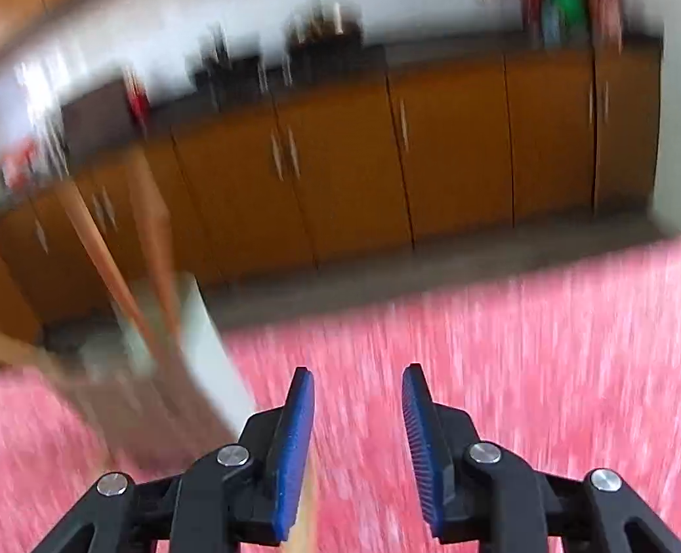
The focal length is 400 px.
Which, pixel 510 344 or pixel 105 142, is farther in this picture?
pixel 105 142

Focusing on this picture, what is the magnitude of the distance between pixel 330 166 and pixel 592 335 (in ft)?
3.802

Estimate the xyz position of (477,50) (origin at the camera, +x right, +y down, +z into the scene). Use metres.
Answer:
(0.476, -0.798, 1.208)

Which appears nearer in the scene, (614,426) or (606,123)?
(614,426)

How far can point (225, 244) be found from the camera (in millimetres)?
1517

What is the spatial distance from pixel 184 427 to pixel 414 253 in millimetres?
1402

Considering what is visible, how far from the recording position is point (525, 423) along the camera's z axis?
0.274m

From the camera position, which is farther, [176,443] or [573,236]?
[573,236]

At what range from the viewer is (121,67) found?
5.227 feet

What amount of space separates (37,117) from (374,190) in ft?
5.948

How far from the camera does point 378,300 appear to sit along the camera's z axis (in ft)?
4.777

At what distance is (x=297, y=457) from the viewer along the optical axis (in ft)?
0.286

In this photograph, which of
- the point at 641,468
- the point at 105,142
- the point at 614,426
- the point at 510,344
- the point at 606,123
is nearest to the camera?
the point at 641,468

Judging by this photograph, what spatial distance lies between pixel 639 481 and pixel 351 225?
1348 millimetres

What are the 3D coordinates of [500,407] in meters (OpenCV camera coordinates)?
(0.126, 0.105, 0.293)

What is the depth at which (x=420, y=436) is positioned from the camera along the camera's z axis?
3.45 inches

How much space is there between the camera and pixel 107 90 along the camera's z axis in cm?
159.2

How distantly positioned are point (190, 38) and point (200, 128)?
70.5 cm

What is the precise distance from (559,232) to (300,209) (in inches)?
42.01

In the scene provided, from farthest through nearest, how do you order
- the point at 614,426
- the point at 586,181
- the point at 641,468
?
the point at 586,181 → the point at 614,426 → the point at 641,468

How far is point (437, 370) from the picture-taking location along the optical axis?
1.119 ft

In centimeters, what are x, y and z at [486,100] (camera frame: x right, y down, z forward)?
(49.6, -60.7, 123.3)

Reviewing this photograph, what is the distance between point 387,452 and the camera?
28.5 centimetres
